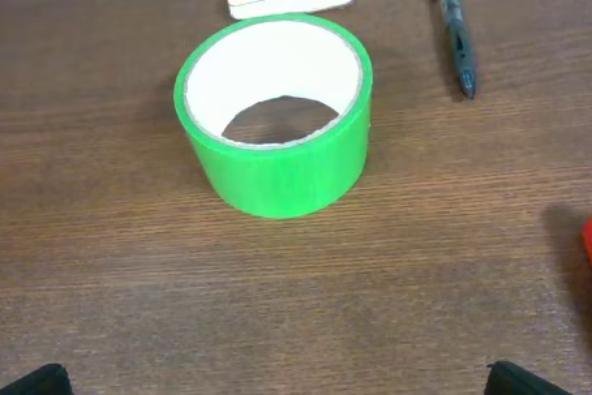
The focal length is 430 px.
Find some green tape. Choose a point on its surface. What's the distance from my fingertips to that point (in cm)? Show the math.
Where the fingertips would meet: at (280, 385), depth ≈ 9.5 cm
Green tape: at (284, 54), depth ≈ 22.1 cm
Ahead = object depth − fingertip depth = 22.1 − 9.5 = 12.6 cm
Right of the fingertips ≈ 0.1 cm
Down from the fingertips ≈ -12.9 cm
Distance = √(ahead² + right² + down²) = √(12.6² + 0.1² + (-12.9)²) = 18.0 cm
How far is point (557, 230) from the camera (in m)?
0.19
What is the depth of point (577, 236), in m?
0.19
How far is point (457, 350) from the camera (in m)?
0.17
